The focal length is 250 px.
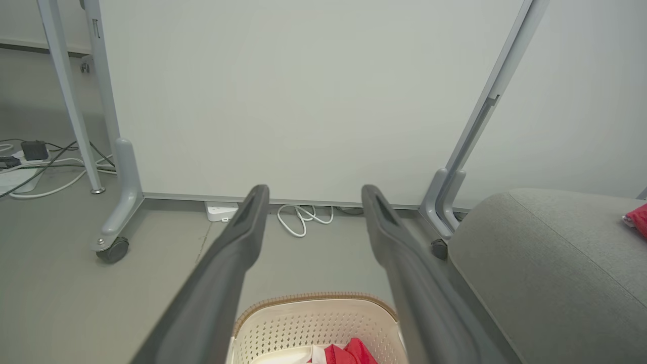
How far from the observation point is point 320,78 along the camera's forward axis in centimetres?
61.3

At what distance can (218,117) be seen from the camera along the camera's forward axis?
621 mm

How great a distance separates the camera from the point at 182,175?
0.687 meters

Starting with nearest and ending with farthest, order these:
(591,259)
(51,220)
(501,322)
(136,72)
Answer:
(591,259), (501,322), (136,72), (51,220)

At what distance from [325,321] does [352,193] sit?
1.400ft

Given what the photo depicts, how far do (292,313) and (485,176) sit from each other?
0.825 m

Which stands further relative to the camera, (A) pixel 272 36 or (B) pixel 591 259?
(A) pixel 272 36

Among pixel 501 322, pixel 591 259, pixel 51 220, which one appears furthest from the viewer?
pixel 51 220

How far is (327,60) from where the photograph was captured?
23.39 inches

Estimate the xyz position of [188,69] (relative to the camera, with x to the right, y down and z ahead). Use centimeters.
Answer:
(-30.9, -24.2, 55.2)

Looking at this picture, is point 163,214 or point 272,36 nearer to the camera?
point 272,36

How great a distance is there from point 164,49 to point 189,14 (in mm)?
94

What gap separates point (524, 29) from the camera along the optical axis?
2.056ft

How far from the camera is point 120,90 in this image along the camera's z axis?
0.550 m

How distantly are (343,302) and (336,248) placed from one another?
301 millimetres

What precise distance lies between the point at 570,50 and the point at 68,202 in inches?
60.54

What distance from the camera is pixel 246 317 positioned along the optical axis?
0.380m

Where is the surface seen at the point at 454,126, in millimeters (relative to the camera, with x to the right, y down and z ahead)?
(401, -151, 752)

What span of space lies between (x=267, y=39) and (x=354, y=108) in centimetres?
27.3

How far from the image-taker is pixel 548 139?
83.0 cm

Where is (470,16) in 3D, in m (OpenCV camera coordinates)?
(0.363, -0.393, 0.593)

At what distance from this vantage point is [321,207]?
2.993ft

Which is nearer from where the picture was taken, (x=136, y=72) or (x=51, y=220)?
(x=136, y=72)
